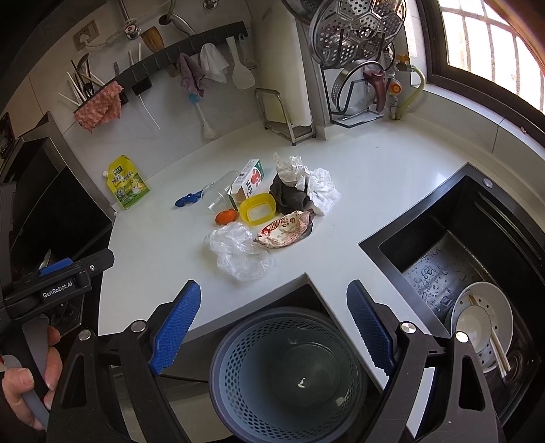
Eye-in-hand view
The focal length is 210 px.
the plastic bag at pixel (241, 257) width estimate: 8 centimetres
